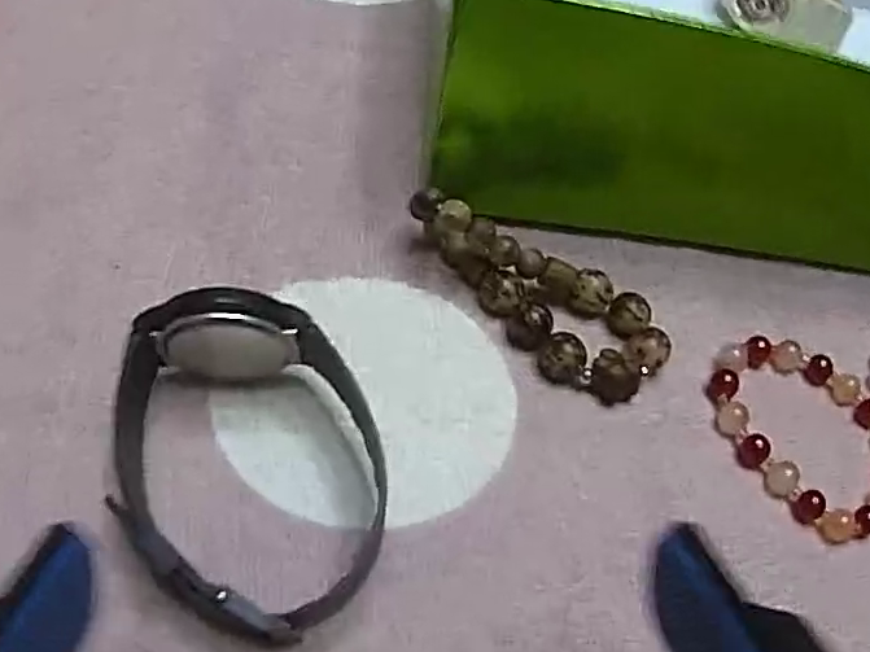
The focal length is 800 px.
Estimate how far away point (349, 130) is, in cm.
24.3
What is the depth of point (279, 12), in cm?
28.3
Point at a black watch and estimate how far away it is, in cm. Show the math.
Position in the image: (208, 332)
Edge pixels: (238, 636), (261, 294)
Span in pixels = √((261 - 238)² + (636 - 294)²) = 343 px
Physical span ≈ 6.9 cm
Depth = focal length · physical span / span in pixels = 800 · 6.9 / 343 = 16.1 cm
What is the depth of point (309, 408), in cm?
18.2
